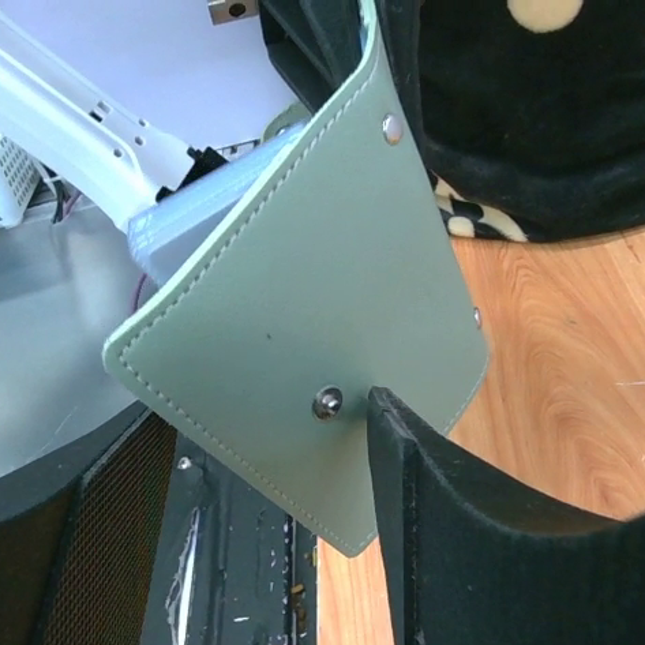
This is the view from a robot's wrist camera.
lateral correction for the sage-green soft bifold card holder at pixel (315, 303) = Right
